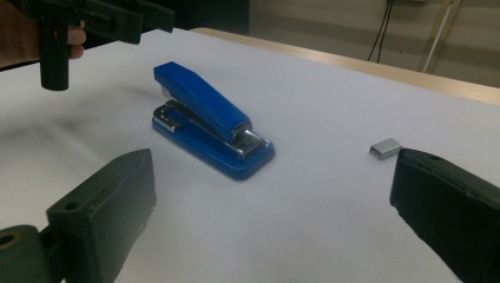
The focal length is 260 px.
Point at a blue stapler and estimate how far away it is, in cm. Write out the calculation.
Location: (198, 120)
Opposite edges: (189, 150), (223, 98)
Size in pixels = √((223 − 189)² + (150 − 98)²) = 62 px
Real size ≈ 5.6 cm
Distance = focal length × real size ÷ size in pixels = 260 × 5.6 ÷ 62 = 23.5 cm
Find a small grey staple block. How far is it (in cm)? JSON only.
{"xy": [386, 149], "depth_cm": 21.5}
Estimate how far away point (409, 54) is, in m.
1.24
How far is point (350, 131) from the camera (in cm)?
24.9
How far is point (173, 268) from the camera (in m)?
0.15
